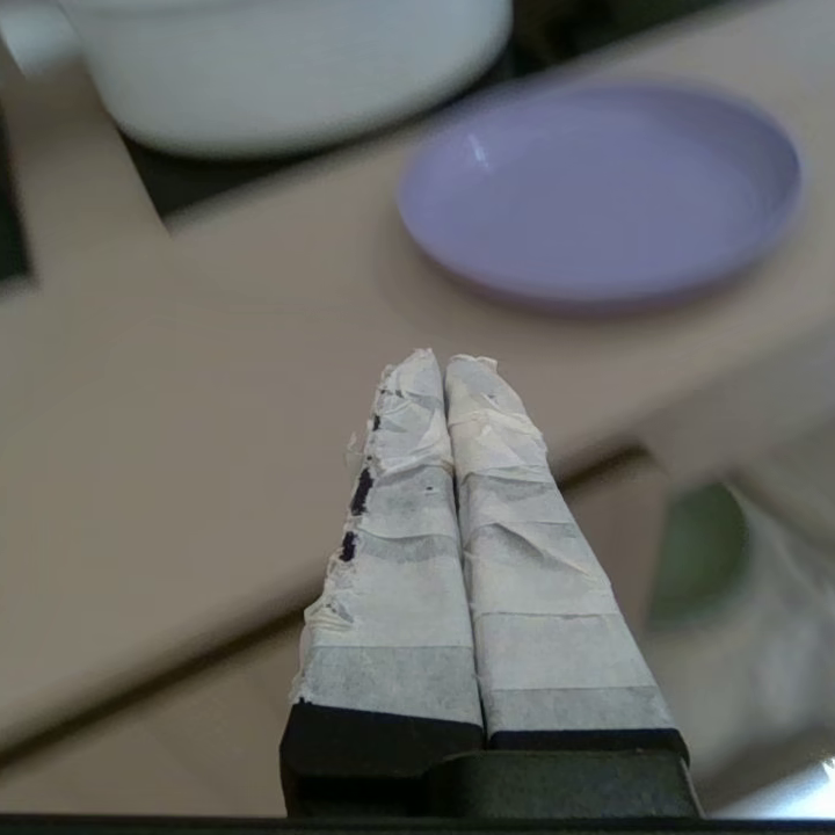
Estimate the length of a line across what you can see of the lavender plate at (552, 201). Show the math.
Real size: about 19.4 cm
Opposite edges: (401, 215), (801, 180)
Size in pixels = sqrt((801 - 401)^2 + (215 - 180)^2) = 402 px
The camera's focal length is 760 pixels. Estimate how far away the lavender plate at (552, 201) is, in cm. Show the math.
Depth = focal length * real size / size in pixels = 760 * 19.4 / 402 = 36.7 cm
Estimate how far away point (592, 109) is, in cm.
45.0
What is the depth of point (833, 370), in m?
0.364
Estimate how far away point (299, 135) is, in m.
0.495
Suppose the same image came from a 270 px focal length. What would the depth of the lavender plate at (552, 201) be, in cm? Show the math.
Depth = focal length * real size / size in pixels = 270 * 19.4 / 402 = 13.0 cm
